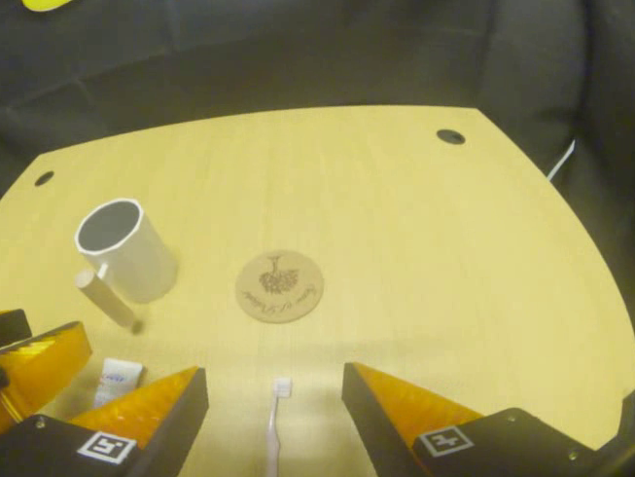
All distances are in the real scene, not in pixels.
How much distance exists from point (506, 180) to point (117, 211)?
0.585 m

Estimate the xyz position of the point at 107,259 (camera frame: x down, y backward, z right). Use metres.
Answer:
(0.024, -0.249, -0.198)

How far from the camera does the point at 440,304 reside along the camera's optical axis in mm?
323

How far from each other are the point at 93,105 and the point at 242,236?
598 mm

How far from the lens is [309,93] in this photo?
0.590 metres

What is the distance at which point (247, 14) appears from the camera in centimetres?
43.8

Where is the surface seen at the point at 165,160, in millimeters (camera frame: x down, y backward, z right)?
(-171, -531, -286)

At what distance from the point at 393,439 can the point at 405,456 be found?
0.012m

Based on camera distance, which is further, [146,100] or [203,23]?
[146,100]

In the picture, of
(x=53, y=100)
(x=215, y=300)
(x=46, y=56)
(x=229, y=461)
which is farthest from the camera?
(x=53, y=100)

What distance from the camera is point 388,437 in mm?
90

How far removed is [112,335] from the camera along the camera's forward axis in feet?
0.940

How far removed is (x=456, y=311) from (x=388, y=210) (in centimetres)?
18.0

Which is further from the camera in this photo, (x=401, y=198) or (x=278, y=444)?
(x=401, y=198)

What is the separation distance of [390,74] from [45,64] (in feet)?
2.722

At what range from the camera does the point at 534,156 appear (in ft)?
2.026

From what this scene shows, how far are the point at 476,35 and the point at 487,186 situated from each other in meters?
0.368

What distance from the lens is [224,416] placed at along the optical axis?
0.238 metres

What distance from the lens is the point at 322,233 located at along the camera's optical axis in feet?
1.304

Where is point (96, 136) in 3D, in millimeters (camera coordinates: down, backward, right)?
(-306, -628, -568)

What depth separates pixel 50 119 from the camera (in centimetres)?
55.2

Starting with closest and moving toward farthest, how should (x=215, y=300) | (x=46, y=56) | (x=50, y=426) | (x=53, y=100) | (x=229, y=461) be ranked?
(x=50, y=426), (x=229, y=461), (x=215, y=300), (x=46, y=56), (x=53, y=100)

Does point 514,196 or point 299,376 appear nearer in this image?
point 299,376
